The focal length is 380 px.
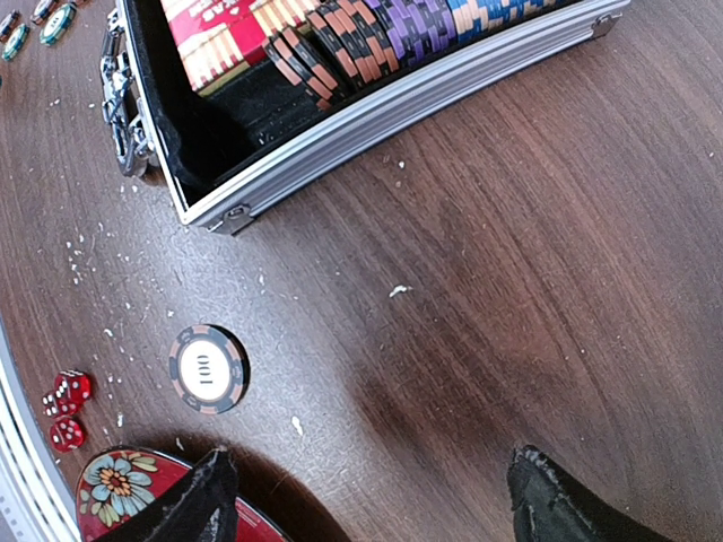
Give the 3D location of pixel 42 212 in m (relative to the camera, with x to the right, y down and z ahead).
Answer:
(-0.210, -0.036, 0.184)

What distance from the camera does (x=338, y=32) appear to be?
109mm

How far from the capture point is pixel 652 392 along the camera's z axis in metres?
0.122

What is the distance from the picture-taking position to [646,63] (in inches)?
5.13

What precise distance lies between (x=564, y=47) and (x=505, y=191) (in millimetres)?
75

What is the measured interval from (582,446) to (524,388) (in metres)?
0.038

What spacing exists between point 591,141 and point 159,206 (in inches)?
7.74

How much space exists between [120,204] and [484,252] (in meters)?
0.178

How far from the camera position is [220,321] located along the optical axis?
6.10 inches

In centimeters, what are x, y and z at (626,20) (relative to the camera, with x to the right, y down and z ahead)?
(13.0, -12.4, 13.3)

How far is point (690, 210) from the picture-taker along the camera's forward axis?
124 millimetres

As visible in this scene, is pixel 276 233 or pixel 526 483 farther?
pixel 276 233

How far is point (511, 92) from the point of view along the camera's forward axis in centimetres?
14.1

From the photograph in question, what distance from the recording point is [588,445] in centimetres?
12.5

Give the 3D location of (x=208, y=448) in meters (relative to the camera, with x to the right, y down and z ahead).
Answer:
(-0.073, 0.083, 0.152)

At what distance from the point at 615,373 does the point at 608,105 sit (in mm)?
113

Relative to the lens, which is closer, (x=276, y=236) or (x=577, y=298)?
(x=577, y=298)

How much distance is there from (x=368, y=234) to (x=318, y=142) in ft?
0.137

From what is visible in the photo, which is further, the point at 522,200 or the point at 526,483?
the point at 522,200

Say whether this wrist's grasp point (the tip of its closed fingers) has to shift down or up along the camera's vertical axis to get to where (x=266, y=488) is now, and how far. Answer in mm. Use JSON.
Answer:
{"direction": "down", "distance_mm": 43}

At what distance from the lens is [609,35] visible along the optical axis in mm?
134

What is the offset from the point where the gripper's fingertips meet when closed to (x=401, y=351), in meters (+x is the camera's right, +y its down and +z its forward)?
(0.011, -0.023, 0.049)

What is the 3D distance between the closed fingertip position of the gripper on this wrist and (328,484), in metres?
0.064

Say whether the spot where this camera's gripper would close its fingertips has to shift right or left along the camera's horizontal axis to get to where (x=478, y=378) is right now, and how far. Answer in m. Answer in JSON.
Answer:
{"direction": "right", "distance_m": 0.040}

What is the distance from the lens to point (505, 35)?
0.360 ft
